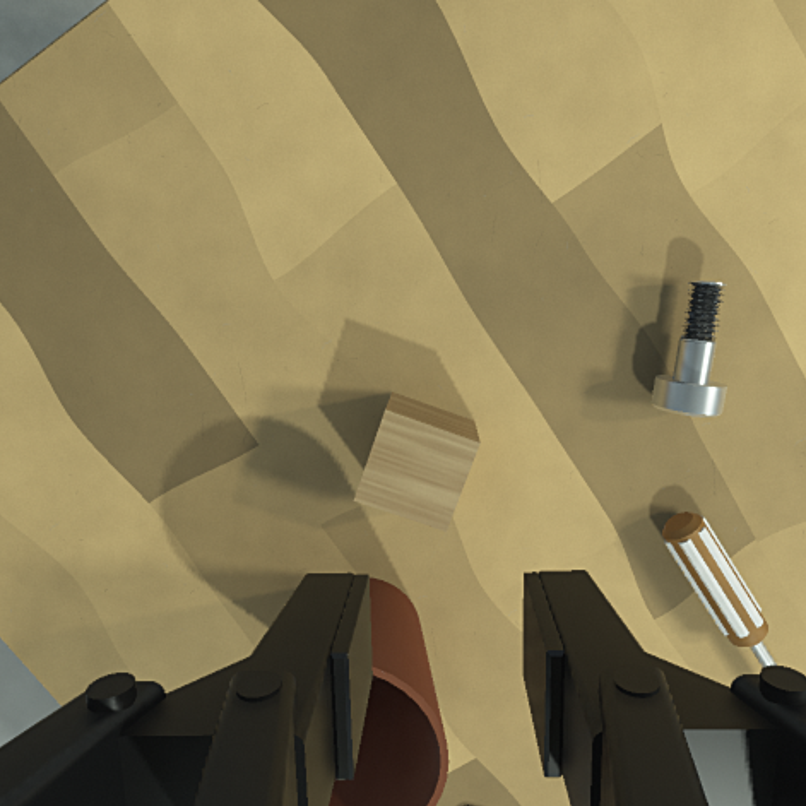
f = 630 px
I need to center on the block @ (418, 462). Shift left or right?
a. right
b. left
b
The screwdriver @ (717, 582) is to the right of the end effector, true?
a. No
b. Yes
b
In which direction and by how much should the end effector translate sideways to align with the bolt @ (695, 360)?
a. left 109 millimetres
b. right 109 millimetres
b
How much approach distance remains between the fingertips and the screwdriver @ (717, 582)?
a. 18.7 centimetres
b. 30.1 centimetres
a
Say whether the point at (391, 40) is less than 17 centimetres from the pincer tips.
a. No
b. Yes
a
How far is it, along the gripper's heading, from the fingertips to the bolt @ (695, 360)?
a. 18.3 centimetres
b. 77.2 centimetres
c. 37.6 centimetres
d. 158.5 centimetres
a
